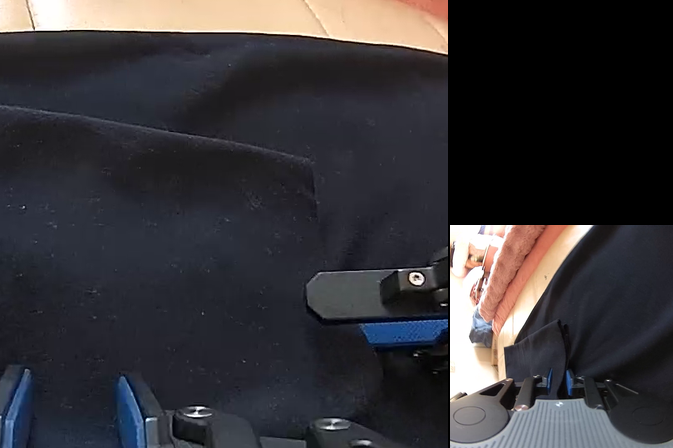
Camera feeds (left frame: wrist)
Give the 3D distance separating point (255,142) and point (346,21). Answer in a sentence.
They're about 19.3 centimetres apart.
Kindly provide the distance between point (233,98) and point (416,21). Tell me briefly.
Roughly 30.6 centimetres.
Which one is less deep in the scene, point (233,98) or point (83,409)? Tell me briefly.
Looks like point (83,409).
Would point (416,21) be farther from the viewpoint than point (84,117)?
yes
